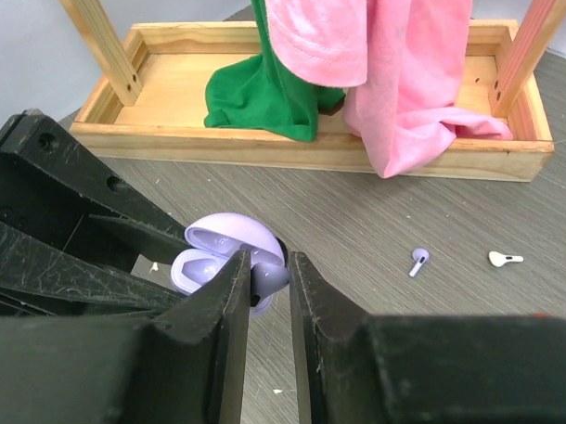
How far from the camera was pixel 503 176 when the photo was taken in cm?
41.6

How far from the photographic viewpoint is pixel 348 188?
43.7 centimetres

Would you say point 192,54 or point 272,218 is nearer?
point 272,218

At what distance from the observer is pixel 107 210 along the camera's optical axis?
0.540ft

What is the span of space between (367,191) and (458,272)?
13.1 centimetres

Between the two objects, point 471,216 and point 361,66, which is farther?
point 471,216

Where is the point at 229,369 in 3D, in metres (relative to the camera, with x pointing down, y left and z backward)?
(0.034, 0.011, -0.077)

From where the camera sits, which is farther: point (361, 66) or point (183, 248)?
point (361, 66)

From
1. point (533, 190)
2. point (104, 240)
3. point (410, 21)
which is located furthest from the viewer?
point (533, 190)

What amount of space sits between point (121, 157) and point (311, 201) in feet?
0.894

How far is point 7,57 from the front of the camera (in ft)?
1.651

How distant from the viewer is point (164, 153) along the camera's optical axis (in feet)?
1.554

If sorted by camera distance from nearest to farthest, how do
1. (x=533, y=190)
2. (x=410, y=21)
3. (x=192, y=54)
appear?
(x=410, y=21), (x=533, y=190), (x=192, y=54)

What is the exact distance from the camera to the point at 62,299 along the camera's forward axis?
0.159 meters

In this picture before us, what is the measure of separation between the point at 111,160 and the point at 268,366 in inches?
13.71

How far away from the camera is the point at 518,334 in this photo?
33mm

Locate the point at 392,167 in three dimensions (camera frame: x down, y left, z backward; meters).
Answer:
(-0.044, -0.109, -0.366)

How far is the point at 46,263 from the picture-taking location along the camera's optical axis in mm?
141

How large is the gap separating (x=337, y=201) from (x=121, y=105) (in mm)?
357

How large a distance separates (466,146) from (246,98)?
0.957 ft

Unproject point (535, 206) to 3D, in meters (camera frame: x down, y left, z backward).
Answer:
(-0.006, -0.278, -0.403)

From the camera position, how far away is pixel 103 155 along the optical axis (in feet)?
1.639

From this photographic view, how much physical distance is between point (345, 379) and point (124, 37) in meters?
0.696
